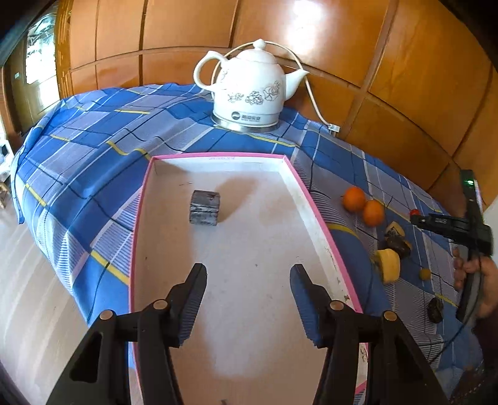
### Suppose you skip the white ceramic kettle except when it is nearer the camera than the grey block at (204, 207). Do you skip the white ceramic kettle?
yes

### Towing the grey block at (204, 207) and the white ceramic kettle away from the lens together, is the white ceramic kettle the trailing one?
no

